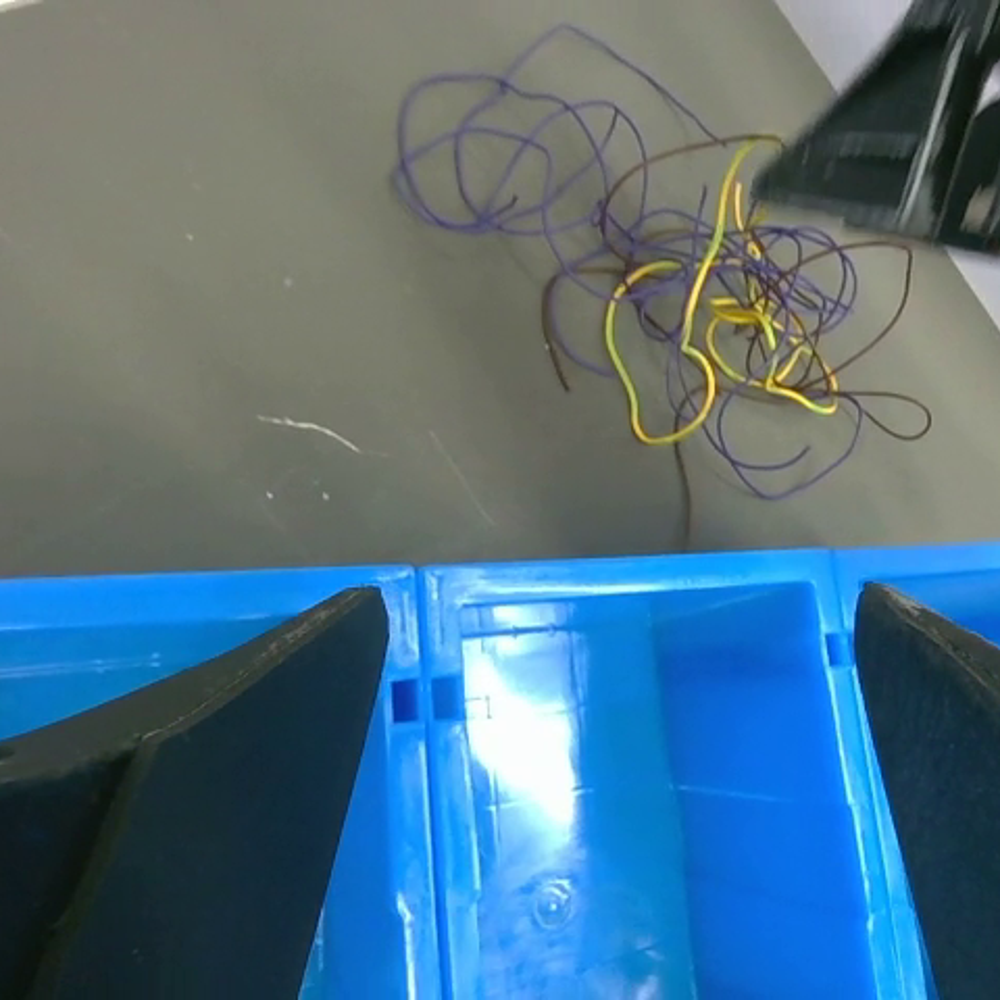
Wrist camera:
**Lateral shift needed to align the end effector with the cropped blue plastic bin at <661, 813>? Answer in millimeters. Roughly is fine.**
22 mm right.

**i need the depth for the cropped blue plastic bin at <661, 813>
Answer in millimeters. Roughly is fine.**
360 mm.

